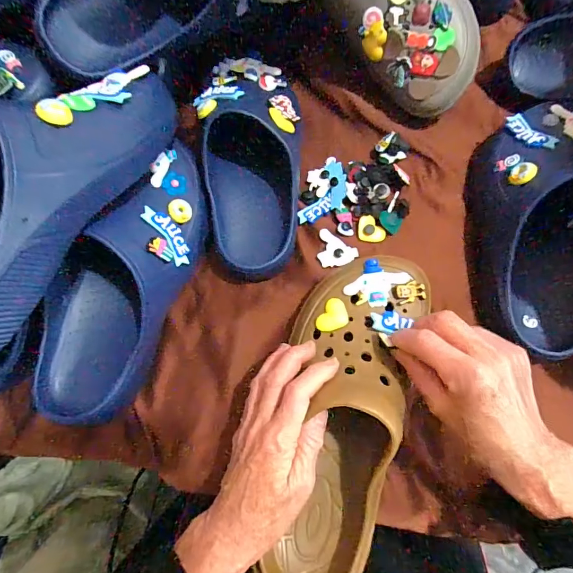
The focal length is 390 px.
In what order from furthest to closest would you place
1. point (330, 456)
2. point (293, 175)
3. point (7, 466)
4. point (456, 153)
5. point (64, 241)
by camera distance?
1. point (7, 466)
2. point (456, 153)
3. point (293, 175)
4. point (330, 456)
5. point (64, 241)

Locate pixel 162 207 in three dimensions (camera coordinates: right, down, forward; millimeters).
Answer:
(-122, -77, 385)

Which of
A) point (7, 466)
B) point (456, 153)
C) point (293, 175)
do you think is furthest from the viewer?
point (7, 466)

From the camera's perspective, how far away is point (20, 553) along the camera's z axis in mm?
729

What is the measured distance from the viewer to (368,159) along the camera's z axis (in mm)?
462

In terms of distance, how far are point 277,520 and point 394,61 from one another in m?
0.463

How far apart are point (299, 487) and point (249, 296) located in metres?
0.197

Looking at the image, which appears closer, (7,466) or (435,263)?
(435,263)

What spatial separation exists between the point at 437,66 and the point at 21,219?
42.7 centimetres

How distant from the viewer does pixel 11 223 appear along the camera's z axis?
27.6 cm

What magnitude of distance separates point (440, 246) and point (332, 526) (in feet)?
0.957

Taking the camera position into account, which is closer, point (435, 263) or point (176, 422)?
point (176, 422)

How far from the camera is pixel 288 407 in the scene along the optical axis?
0.950 feet

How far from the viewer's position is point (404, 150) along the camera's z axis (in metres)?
0.464

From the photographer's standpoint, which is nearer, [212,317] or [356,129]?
[212,317]

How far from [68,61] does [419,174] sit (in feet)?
1.251

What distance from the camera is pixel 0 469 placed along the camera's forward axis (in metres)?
0.737

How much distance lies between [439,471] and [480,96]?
0.433 metres

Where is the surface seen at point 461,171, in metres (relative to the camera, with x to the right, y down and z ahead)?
(0.204, -0.134, 0.457)

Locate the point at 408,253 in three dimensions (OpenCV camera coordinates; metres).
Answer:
(0.132, -0.036, 0.424)

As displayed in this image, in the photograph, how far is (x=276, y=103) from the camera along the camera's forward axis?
16.55 inches

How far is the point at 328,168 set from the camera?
45.0 centimetres

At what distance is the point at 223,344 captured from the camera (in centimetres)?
40.5
